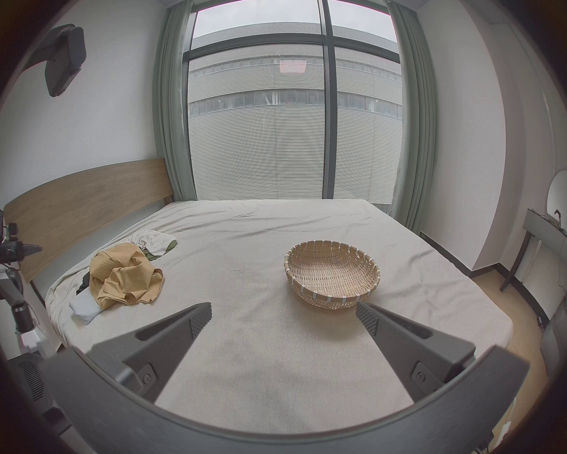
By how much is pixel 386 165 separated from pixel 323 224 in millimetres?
1048

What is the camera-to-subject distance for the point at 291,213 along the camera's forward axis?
1.012 meters

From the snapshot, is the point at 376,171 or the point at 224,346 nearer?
the point at 224,346

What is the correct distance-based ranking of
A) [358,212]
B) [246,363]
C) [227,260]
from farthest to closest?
[358,212], [227,260], [246,363]

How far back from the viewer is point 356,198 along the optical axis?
140.8cm

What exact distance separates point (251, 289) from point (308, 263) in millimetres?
211

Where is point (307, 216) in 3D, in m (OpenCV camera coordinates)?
(0.156, -0.074, 0.963)

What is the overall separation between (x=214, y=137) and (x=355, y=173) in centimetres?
139.9

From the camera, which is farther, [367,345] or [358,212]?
[358,212]

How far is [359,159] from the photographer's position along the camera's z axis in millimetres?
1258

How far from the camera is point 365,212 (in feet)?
3.466

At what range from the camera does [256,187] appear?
1.478 m

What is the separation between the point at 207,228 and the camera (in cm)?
81.4

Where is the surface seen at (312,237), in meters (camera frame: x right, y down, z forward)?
(0.137, 0.045, 0.714)

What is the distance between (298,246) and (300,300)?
0.597 ft

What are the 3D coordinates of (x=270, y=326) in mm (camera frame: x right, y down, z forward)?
(-29, 230, 319)

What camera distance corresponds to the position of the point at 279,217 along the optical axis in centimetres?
94.8

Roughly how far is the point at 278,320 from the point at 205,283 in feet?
0.888

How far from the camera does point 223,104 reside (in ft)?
3.805

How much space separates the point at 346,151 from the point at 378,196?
566 millimetres

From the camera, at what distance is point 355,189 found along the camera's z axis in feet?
4.504

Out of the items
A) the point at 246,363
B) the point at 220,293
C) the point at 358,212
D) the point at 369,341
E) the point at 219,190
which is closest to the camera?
the point at 246,363

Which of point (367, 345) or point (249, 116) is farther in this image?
point (249, 116)
